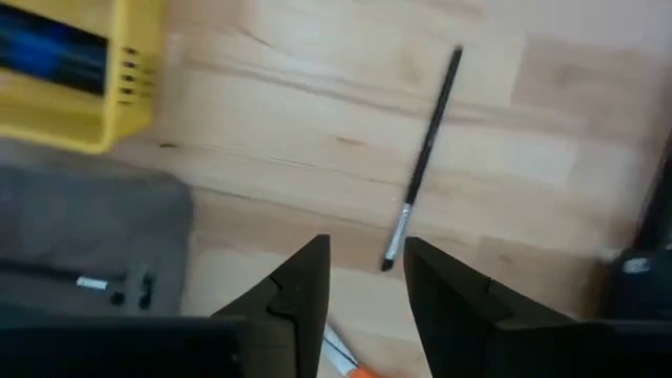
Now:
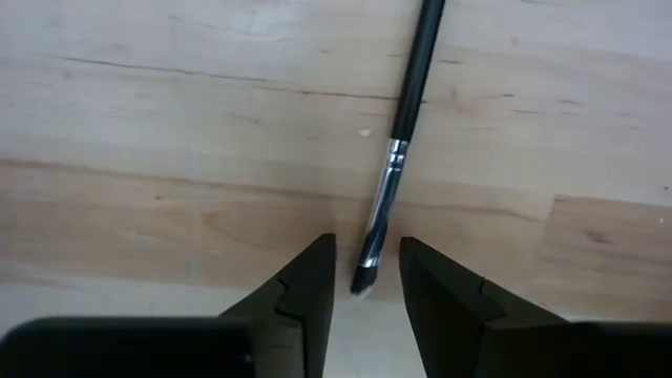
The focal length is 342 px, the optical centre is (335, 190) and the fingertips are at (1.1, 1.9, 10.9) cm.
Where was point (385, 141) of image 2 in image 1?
[402, 203]
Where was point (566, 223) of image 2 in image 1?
[488, 249]
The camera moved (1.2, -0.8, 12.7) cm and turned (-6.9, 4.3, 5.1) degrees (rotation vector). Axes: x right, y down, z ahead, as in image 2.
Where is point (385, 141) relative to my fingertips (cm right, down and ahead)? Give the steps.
Match in image 1: (402, 203)
Lens distortion: small, but the shift is too small to rely on once the turn is undone
Depth ~ 10.1 cm
Right of the camera = (x - centre x) * depth / focal length = (385 - 335) * 10.1 / 342 = 1.5 cm
Down from the camera = (y - centre y) * depth / focal length = (141 - 190) * 10.1 / 342 = -1.4 cm
Offset = (right, down, depth) - fingertips = (1.5, -1.4, 10.1) - (1.1, 1.9, 10.9) = (0.4, -3.3, -0.8) cm
Between the fingers? no
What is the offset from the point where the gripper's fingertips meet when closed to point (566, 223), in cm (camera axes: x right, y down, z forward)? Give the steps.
Match in image 1: (488, 249)
Lens distortion: small
Corrected for the turn = (488, 249) rotated by (6.9, -4.3, -5.1) degrees = (459, 194)
Shift in x = 459 - 566 = -107 px
Pixels from centre = 459 - 335 = 124 px
Depth = (focal length * move right - pixels from centre * move ahead) / shift = (342 * 1.2 - 124 * 12.7) / (-107) = (410.4 - 1574.8) / (-107) = -1164.4 / (-107) = 10.9 cm
Right of the camera = (x - centre x) * depth / focal length = (566 - 335) * 10.9 / 342 = 7.4 cm
Down from the camera = (y - centre y) * depth / focal length = (223 - 190) * 10.9 / 342 = 1.1 cm
Offset = (right, down, depth) - fingertips = (7.4, 1.1, 10.9) - (1.1, 1.9, 10.9) = (6.3, -0.8, 0.0) cm
Between the fingers? no
